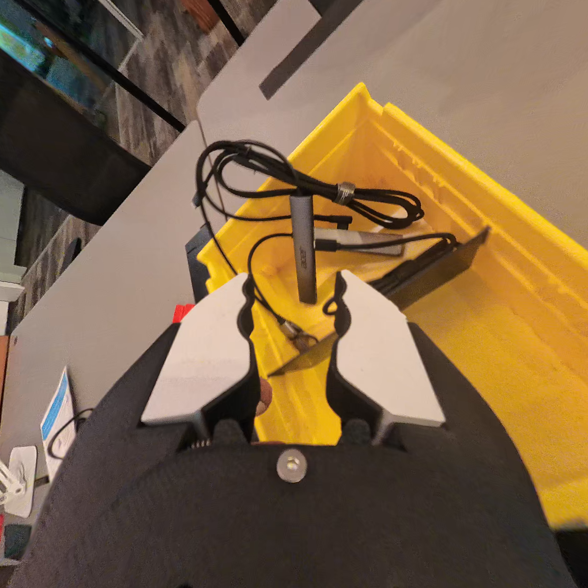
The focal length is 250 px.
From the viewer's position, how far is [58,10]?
12.386 ft

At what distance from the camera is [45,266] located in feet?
10.653

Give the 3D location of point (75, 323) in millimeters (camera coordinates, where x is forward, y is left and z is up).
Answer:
(686, 607, -82)

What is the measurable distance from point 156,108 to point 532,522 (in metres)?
1.905

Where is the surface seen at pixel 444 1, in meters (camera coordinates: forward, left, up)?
(0.274, -0.168, 0.326)

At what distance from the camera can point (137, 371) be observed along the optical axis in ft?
0.240

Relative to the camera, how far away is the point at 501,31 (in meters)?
0.238

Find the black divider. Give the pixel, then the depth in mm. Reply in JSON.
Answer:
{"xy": [445, 267], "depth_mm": 178}

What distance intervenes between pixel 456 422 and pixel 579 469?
203 mm

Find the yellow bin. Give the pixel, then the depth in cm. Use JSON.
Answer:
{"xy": [477, 286], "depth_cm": 21.0}

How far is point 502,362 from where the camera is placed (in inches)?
7.62

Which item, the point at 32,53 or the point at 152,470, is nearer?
the point at 152,470

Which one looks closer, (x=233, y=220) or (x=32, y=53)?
(x=233, y=220)

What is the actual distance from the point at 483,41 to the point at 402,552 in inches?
15.63

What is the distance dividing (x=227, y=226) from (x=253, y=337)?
11.3 centimetres

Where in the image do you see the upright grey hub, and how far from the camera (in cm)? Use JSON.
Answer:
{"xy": [303, 251], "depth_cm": 24.3}

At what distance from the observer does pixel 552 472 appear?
0.171 metres

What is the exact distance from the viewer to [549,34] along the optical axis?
0.713 feet

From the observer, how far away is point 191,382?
69 mm

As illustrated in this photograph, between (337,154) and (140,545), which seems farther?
(337,154)
